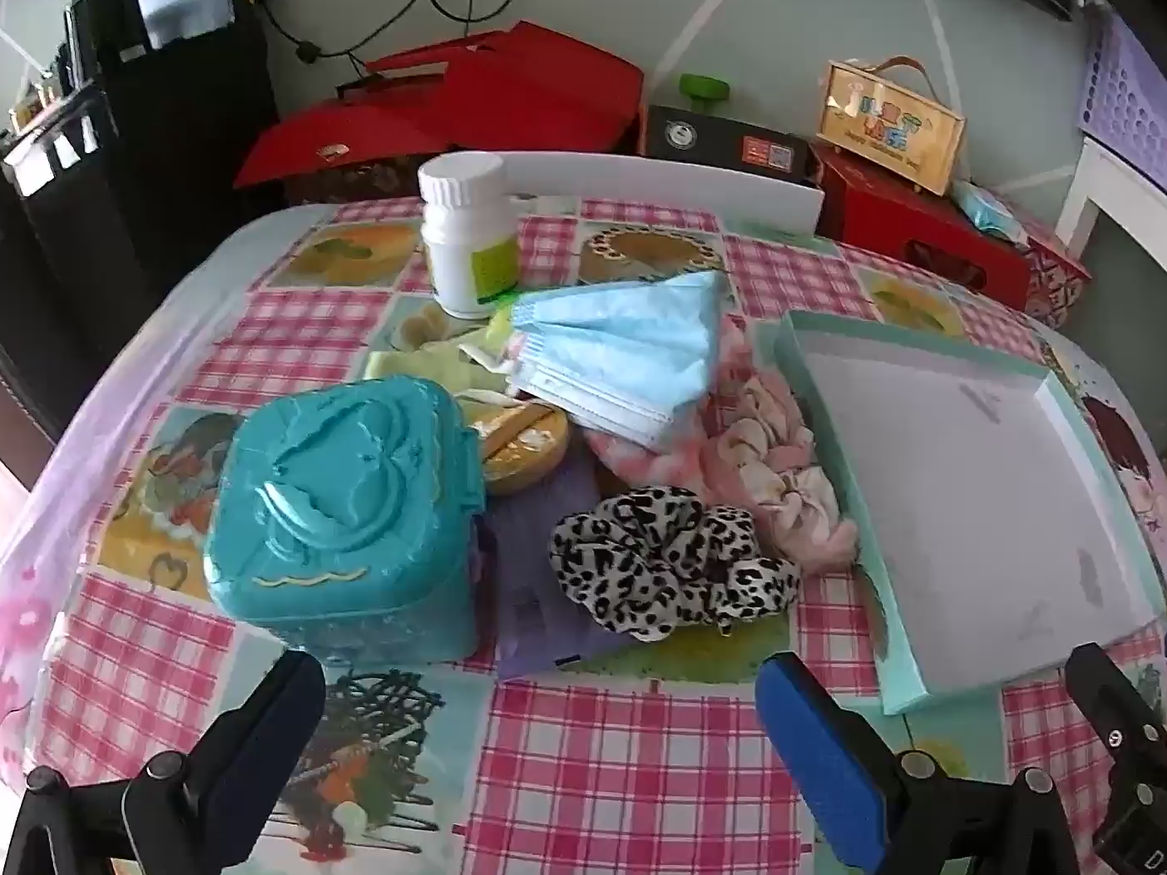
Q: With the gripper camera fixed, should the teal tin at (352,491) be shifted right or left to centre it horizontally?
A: right
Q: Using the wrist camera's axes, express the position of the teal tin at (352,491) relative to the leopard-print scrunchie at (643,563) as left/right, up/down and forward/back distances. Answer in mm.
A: left by 84 millimetres, up by 22 millimetres, back by 36 millimetres
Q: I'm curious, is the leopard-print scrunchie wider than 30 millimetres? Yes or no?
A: yes
